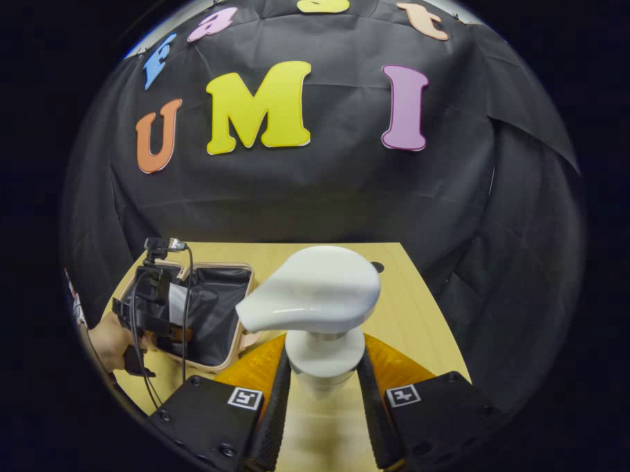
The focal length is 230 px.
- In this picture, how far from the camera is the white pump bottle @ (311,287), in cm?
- Roughly 7.7 cm from the viewpoint.
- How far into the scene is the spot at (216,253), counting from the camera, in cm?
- Its depth is about 73.1 cm.
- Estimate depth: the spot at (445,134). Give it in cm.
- Somewhere near 57.0 cm.
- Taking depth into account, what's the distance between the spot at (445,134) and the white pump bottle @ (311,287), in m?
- 0.780 m or so.
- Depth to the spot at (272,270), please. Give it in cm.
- I'd estimate 64.7 cm.
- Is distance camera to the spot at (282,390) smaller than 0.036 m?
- no
